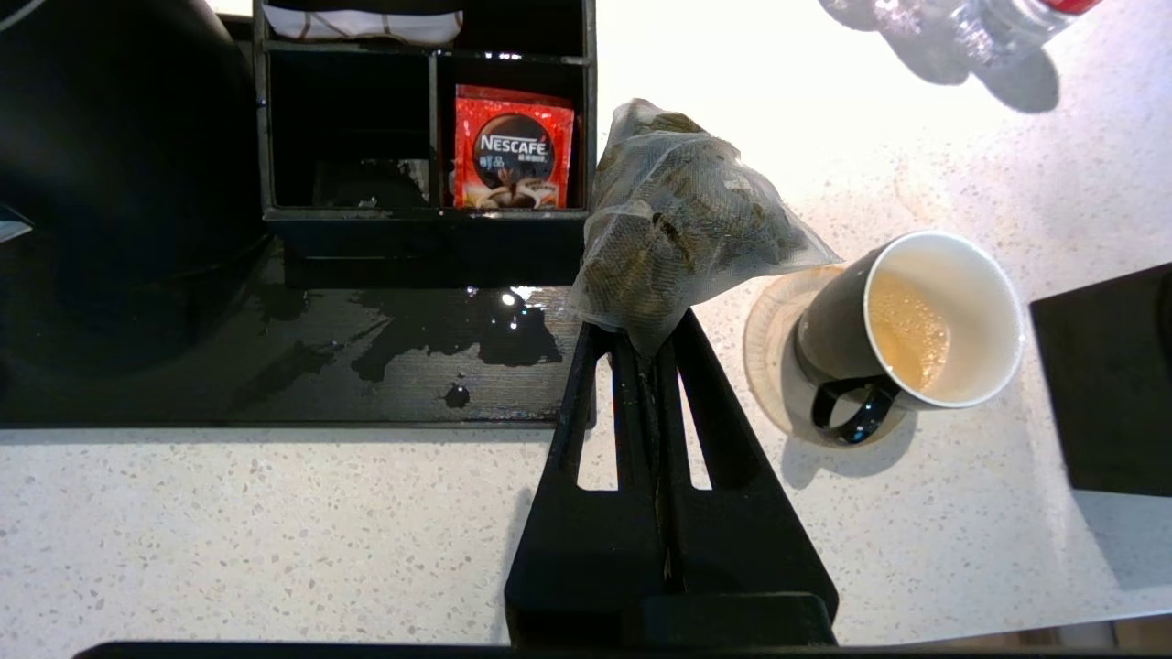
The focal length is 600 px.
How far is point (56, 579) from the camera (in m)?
0.297
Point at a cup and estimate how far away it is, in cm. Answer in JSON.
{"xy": [909, 344], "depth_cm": 34.0}
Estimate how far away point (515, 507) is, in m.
0.341
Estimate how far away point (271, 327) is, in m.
0.333
